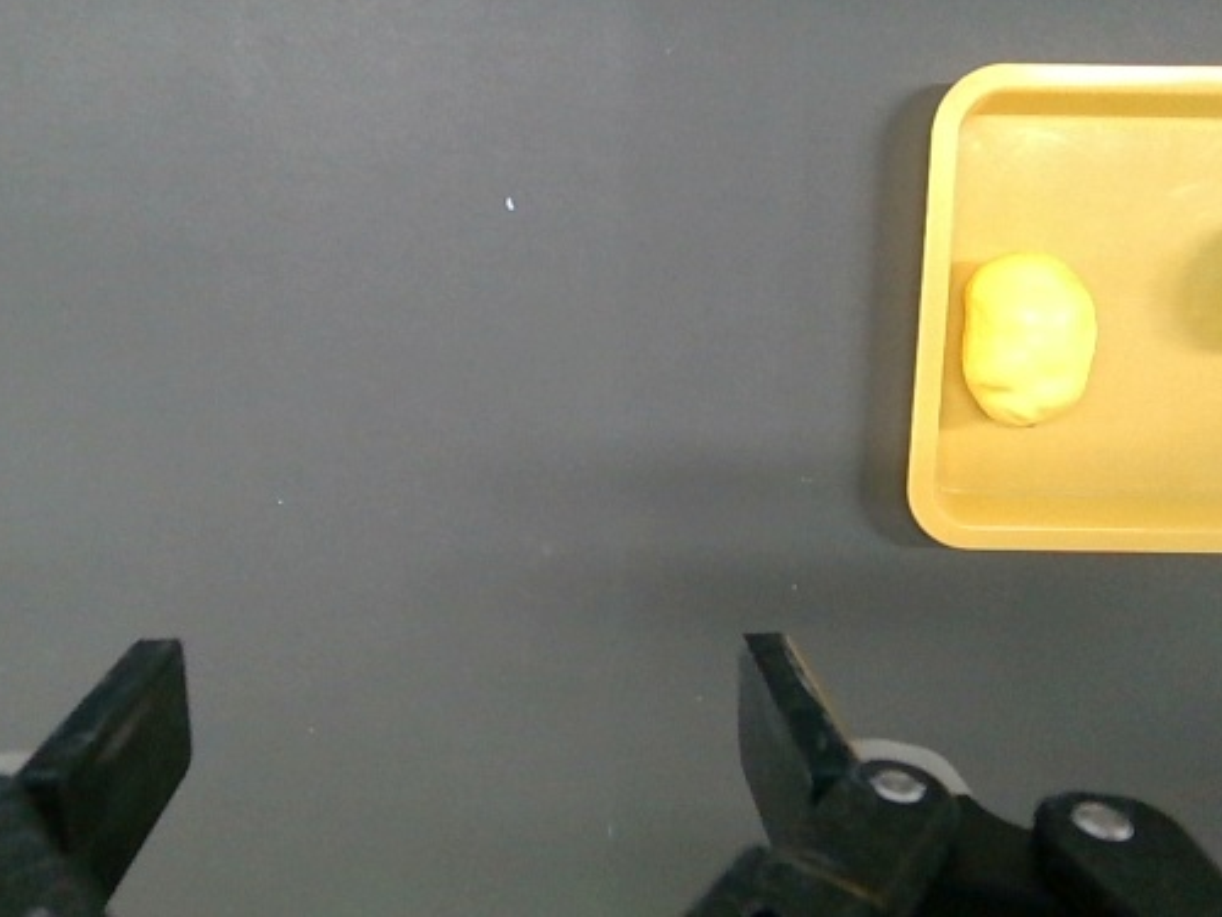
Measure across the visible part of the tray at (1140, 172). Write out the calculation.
Actual size ≈ 26.2 cm
Opposite edges: (1103, 548), (1112, 66)
Apparent size = √((1112 − 1103)² + (548 − 66)²) = 482 px
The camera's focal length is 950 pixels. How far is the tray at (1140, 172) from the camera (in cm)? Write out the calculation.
Depth = focal length × actual size / apparent size = 950 × 26.2 / 482 = 51.6 cm
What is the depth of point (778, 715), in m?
0.125
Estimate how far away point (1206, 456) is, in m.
0.541
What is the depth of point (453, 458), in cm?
55.5
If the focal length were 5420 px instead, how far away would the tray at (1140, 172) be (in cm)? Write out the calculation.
Depth = focal length × actual size / apparent size = 5420 × 26.2 / 482 = 294.6 cm
